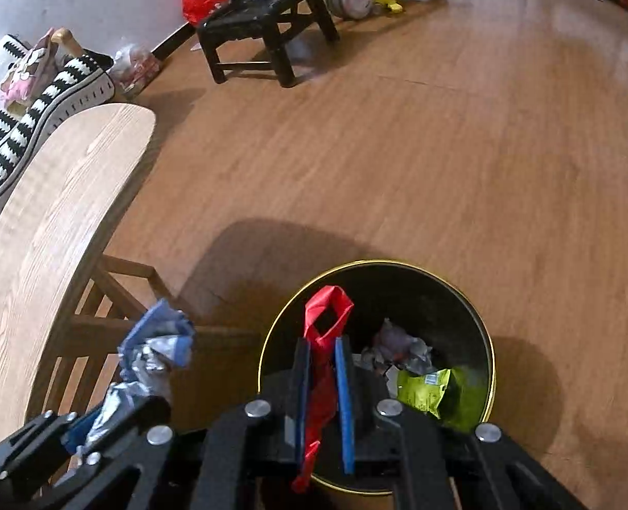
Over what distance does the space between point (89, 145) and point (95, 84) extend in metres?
0.844

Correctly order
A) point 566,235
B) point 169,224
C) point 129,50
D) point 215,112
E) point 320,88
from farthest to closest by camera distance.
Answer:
1. point 129,50
2. point 215,112
3. point 320,88
4. point 169,224
5. point 566,235

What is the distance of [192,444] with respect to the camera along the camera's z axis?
0.221 feet

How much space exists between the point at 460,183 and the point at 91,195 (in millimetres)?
685

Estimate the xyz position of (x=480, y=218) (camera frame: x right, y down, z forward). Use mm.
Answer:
(350, -81, 601)

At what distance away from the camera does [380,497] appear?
16.98 inches

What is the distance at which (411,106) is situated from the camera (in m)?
0.794

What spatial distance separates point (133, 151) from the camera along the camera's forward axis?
0.824ft

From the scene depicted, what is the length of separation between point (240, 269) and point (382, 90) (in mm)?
670

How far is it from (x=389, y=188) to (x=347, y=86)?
446 millimetres

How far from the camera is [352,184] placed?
0.724 metres

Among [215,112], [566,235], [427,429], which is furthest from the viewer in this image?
[215,112]

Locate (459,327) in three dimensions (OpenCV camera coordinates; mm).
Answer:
(166, 82, 327)

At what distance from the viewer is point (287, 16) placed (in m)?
0.916

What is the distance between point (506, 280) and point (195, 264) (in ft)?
2.310

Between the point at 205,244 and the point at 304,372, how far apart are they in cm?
73.1

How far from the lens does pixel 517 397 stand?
0.435 m

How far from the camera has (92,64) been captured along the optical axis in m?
0.770

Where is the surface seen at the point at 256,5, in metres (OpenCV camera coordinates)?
(-0.218, -0.922, 0.885)

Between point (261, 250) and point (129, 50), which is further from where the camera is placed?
point (129, 50)

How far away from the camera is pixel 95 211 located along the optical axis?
0.231 metres

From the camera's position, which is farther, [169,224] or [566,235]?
[169,224]
